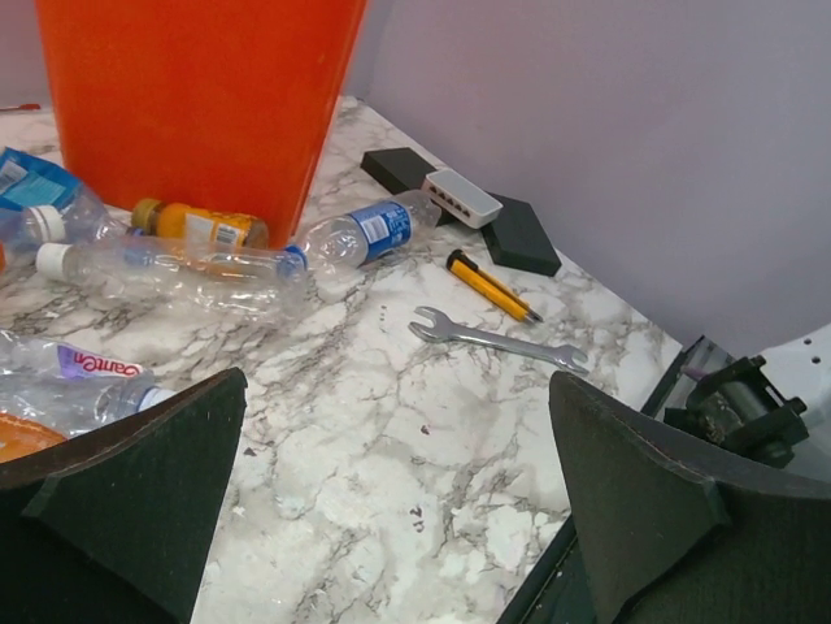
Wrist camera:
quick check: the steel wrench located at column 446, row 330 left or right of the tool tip From what I can see, right.
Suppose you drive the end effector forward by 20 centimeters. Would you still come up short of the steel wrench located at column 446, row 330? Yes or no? yes
